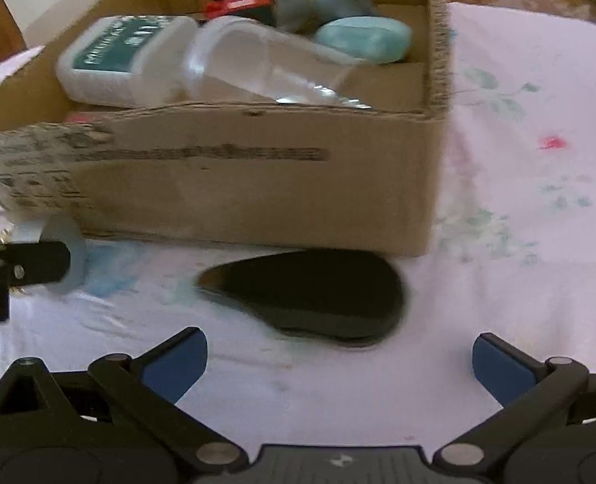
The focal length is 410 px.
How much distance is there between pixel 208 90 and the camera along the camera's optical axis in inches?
7.25

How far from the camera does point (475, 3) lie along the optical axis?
0.307 m

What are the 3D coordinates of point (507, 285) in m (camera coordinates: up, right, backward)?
(-0.018, 0.087, -0.156)

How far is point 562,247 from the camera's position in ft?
0.526

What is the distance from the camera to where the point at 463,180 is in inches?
7.48

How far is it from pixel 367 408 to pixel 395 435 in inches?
0.57

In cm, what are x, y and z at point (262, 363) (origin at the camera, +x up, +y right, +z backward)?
(-4.7, -1.5, -15.6)

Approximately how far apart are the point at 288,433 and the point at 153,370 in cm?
6.3

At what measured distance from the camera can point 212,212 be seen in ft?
0.537

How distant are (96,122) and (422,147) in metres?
0.112

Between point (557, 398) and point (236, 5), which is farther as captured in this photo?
point (236, 5)

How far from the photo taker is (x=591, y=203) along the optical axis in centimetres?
17.0

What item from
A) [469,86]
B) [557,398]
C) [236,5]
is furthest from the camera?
[236,5]

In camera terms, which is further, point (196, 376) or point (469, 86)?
point (469, 86)

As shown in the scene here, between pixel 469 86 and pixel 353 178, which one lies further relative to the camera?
pixel 469 86

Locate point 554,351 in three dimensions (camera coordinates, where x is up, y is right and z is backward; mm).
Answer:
(-44, 100, -136)

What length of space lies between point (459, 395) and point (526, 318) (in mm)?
43

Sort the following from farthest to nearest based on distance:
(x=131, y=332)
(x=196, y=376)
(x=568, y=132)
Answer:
(x=568, y=132) > (x=131, y=332) > (x=196, y=376)

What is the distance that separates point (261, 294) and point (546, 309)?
0.118 meters

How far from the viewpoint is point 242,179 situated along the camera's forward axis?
143mm

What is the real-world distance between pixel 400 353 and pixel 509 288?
55 millimetres

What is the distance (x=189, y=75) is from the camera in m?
0.185

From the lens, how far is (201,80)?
0.184 metres
